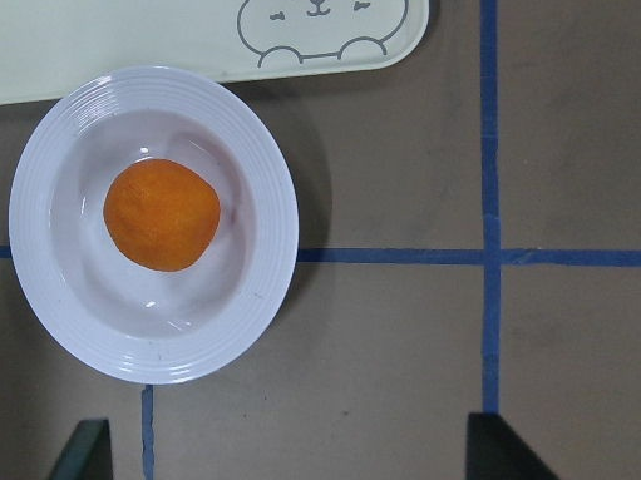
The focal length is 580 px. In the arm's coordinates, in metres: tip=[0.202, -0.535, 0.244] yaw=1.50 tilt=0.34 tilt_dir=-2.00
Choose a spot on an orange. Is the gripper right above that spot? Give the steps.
Orange: at (159, 207)
Spot straight below the gripper: (375, 311)
Gap right in the image ≈ -0.123 m
Gap up in the image ≈ 0.072 m
Image right, in the arm's axes = (cos(yaw), sin(yaw)) = (cos(1.50), sin(1.50)) = (0.071, 0.997)
Image up, in the arm's axes = (-sin(yaw), cos(yaw)) = (-0.997, 0.071)
Move = gap right × image right + gap up × image up = -0.123 × (0.071, 0.997) + 0.072 × (-0.997, 0.071) = (-0.081, -0.118) m
Goal = tip + move = (0.202, -0.535) + (-0.081, -0.118) = (0.121, -0.653) m
Distance to move = √((-0.081)² + (-0.118)²) = 0.143 m
Lined up (within 0.02 m)? 0.143 ≥ 0.02, so no
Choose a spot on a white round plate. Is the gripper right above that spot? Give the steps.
White round plate: at (146, 326)
Spot straight below the gripper: (375, 311)
Gap right in the image ≈ -0.165 m
Gap up in the image ≈ -0.013 m
Image right, in the arm's axes = (cos(yaw), sin(yaw)) = (cos(1.50), sin(1.50)) = (0.071, 0.997)
Image up, in the arm's axes = (-sin(yaw), cos(yaw)) = (-0.997, 0.071)
Move = gap right × image right + gap up × image up = -0.165 × (0.071, 0.997) + (-0.013) × (-0.997, 0.071) = (0.001, -0.165) m
Goal = tip + move = (0.202, -0.535) + (0.001, -0.165) = (0.203, -0.700) m
Distance to move = √(0.001² + (-0.165)²) = 0.165 m
Lined up (within 0.02 m)? 0.165 ≥ 0.02, so no
